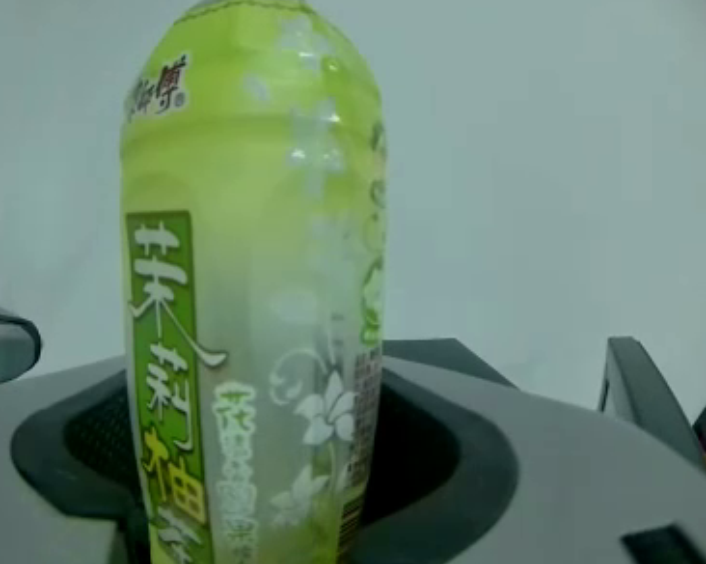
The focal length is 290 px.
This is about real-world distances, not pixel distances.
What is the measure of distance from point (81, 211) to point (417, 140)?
70.8 cm

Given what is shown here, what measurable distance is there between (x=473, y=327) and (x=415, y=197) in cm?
24.5

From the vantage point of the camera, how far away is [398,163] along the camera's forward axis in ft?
1.619

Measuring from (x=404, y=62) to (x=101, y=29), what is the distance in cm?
76.4

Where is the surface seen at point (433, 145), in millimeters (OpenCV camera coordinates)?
(153, -231, 497)

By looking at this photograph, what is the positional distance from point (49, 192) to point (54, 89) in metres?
0.287

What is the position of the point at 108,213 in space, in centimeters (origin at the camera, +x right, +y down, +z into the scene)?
(-49.2, -12.0, 44.6)

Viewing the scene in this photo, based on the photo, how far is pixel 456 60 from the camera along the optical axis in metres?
0.486

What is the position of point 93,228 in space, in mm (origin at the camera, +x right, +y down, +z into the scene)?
(-532, -86, 443)

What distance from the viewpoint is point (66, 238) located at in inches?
17.07

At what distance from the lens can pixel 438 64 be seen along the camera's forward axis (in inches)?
19.03

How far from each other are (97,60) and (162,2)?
0.751ft

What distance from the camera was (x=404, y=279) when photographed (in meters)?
0.516

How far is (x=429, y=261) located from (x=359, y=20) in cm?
49.2

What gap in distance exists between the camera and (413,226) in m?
0.508

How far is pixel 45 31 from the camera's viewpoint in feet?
1.016

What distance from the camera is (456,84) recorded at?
491 mm

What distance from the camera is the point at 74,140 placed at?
15.84 inches
